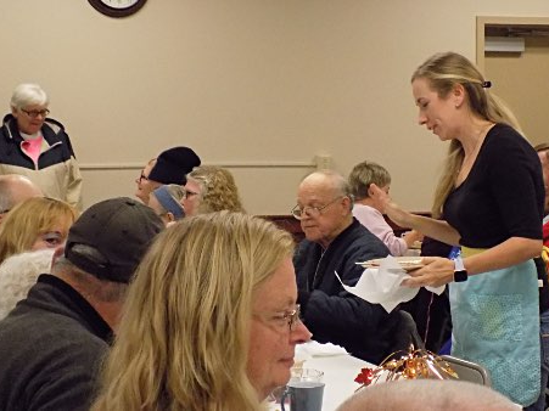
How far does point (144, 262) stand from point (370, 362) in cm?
203

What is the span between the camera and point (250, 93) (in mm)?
6773

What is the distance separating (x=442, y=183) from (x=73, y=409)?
2084mm

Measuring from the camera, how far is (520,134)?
3023 mm

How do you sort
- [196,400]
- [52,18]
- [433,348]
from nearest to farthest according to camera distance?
[196,400], [433,348], [52,18]

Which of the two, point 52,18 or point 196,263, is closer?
point 196,263

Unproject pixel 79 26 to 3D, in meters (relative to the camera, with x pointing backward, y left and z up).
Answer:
(-6.42, 1.39, 1.28)

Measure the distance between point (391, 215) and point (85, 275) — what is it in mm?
1887

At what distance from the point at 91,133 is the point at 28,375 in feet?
16.6

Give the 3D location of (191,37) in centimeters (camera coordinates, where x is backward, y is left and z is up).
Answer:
(-663, 61, 125)

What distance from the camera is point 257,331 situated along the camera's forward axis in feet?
4.78

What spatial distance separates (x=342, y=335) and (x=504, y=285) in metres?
0.72

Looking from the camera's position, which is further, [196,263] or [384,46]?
[384,46]

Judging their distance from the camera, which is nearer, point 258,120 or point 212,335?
point 212,335

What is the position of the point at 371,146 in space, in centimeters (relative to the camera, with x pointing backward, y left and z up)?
(-706, -77, 47)

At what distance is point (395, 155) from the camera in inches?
280

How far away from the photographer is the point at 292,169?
6.85 meters

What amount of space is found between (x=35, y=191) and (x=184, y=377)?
237 centimetres

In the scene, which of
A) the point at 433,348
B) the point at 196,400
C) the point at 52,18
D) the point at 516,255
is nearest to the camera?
the point at 196,400

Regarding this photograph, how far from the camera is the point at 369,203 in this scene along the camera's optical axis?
17.5 ft

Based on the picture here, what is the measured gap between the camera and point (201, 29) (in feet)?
21.8

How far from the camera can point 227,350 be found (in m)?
1.35

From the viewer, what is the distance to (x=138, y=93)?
655 cm
